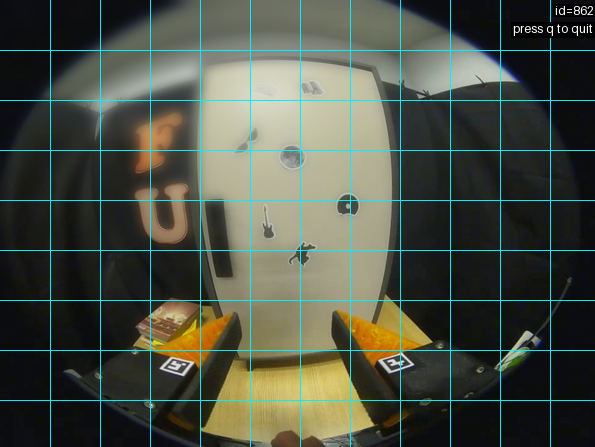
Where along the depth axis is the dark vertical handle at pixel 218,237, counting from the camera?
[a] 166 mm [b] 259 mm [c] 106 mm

[b]

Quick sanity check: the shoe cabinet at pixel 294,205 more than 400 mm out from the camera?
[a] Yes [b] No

[b]

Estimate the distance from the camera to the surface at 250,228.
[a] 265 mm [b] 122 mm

[a]

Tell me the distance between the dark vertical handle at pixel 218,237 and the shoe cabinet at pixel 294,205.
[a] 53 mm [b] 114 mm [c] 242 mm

[b]

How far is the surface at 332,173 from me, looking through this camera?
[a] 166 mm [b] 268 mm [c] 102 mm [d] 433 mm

[b]

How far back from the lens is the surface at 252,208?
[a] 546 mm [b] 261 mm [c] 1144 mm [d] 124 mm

[b]

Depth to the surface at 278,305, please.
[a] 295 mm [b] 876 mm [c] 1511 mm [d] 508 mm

[a]

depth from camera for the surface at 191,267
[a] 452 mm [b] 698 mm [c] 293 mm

[b]

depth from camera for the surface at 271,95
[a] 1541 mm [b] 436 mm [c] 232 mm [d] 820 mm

[c]

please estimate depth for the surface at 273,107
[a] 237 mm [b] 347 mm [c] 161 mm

[a]

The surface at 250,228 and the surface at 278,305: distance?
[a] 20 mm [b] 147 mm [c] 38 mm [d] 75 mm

[b]

